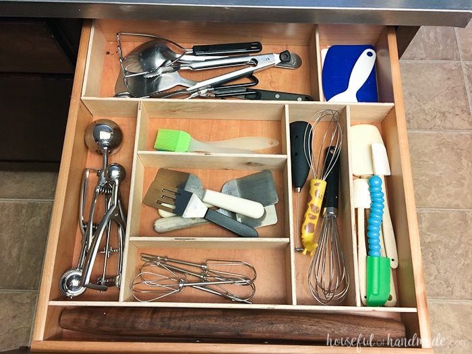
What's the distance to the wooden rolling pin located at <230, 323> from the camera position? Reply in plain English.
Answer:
The camera sees the wooden rolling pin located at <230, 323> at a depth of 82.2 cm.
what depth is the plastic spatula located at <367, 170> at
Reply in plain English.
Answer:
The plastic spatula located at <367, 170> lies at roughly 92.4 cm from the camera.
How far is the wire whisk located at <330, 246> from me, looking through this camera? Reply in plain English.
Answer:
The wire whisk located at <330, 246> has a depth from the camera of 91.5 cm.
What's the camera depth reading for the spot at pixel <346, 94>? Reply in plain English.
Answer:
The camera sees the spot at pixel <346, 94> at a depth of 97.7 cm.
